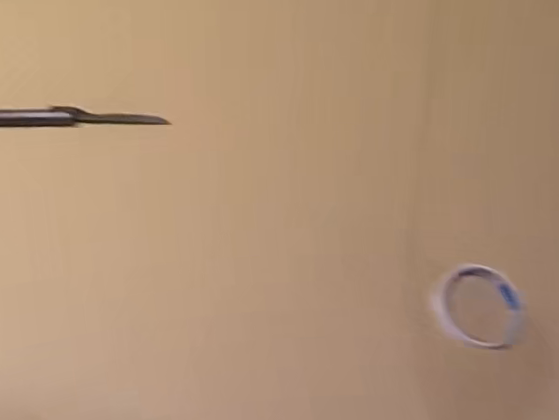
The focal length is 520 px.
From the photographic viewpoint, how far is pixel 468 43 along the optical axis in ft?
2.889

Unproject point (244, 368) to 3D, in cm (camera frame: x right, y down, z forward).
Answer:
(-4.4, 19.7, 65.4)

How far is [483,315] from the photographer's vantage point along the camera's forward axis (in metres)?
0.575

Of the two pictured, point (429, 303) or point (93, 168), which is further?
point (93, 168)

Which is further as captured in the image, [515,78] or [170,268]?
[515,78]

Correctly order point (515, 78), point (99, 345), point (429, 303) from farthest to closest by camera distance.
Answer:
point (515, 78) → point (99, 345) → point (429, 303)

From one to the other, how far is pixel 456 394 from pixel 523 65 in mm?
536

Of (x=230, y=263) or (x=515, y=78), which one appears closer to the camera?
(x=230, y=263)

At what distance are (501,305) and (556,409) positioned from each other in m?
0.116

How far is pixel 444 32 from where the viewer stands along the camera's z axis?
0.919 meters

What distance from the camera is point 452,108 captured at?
91.7cm

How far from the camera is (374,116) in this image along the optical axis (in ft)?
3.324

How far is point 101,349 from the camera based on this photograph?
64.0 centimetres

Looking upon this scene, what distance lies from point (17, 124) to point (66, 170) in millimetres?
89

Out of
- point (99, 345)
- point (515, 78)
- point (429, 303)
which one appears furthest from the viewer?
point (515, 78)

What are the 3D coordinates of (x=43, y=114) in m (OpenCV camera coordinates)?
(-0.296, -0.120, 0.645)

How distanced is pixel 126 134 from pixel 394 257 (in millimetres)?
363

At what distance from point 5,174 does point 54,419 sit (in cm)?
29.3

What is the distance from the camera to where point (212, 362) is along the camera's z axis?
2.160 feet

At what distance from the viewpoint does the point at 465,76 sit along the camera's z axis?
89.1 cm

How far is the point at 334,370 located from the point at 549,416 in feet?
0.742

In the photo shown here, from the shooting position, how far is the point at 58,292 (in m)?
0.627

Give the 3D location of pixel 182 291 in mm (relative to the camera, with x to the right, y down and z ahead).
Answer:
(-125, 104, 665)
